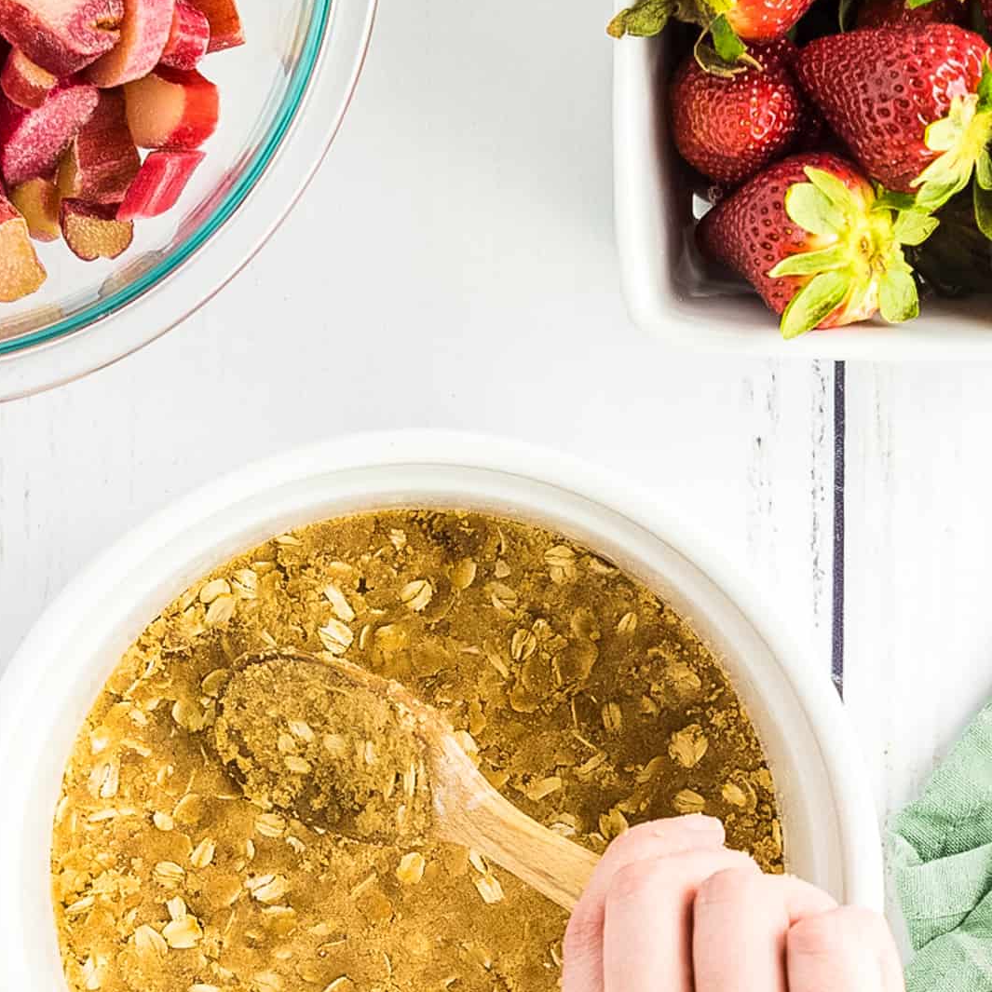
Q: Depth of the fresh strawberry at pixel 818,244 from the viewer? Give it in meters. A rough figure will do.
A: 0.61 m.
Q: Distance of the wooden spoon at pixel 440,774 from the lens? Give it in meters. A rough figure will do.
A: 0.64 m.
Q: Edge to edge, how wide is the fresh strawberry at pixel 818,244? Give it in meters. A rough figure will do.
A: 0.04 m.
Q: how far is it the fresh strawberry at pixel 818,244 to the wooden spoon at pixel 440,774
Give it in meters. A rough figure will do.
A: 0.15 m.
